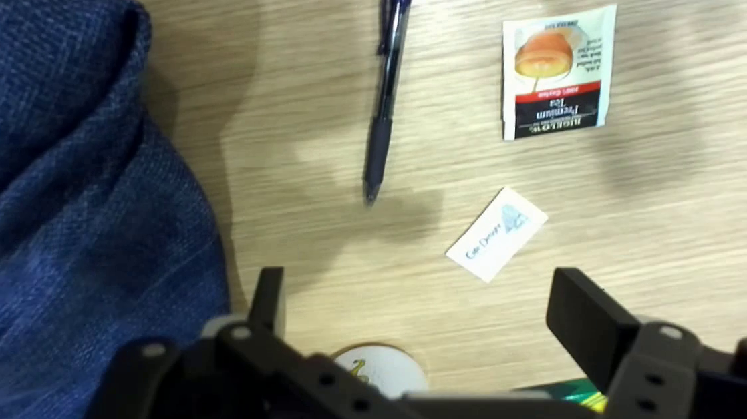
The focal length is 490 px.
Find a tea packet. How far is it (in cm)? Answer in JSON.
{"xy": [558, 47], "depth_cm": 25.5}
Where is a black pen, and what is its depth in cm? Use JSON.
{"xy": [397, 22], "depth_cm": 24.6}
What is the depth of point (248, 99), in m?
0.27
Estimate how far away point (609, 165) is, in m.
0.29
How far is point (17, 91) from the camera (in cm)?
18.5
